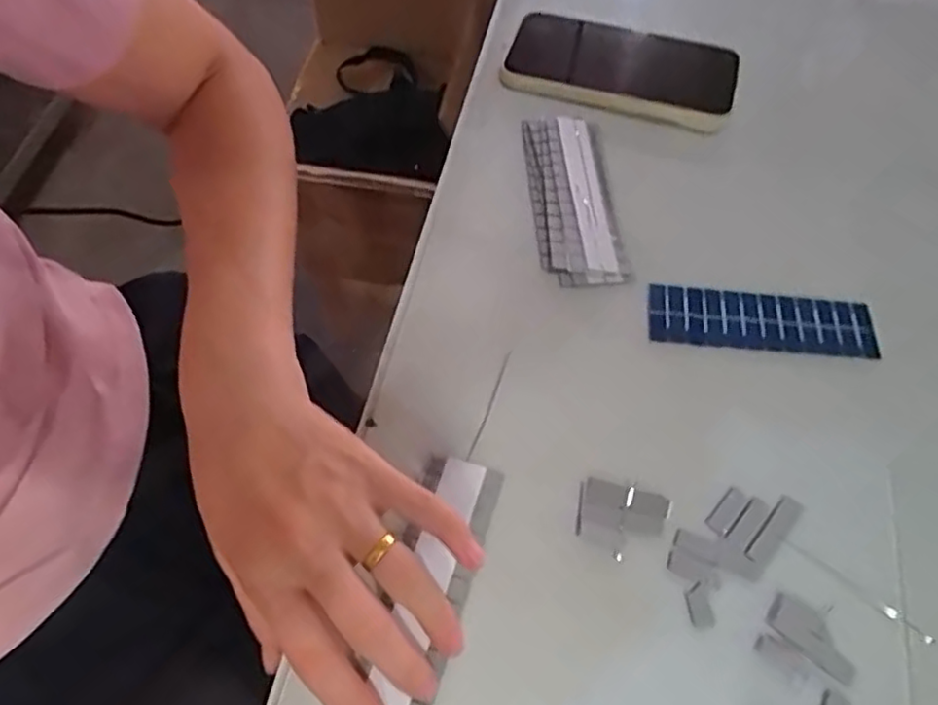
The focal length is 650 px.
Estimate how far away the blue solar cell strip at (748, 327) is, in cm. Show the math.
Edges: (648, 312), (875, 333)
Actual size ~ 12.8 cm
Size in pixels = sqrt((875 - 648)**2 + (333 - 312)**2) = 228 px
Depth = focal length * actual size / size in pixels = 650 * 12.8 / 228 = 36.5 cm
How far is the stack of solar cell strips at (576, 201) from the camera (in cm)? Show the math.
Edges: (546, 119), (590, 286)
Actual size ~ 10.7 cm
Size in pixels = sqrt((590 - 546)**2 + (286 - 119)**2) = 173 px
Depth = focal length * actual size / size in pixels = 650 * 10.7 / 173 = 40.2 cm
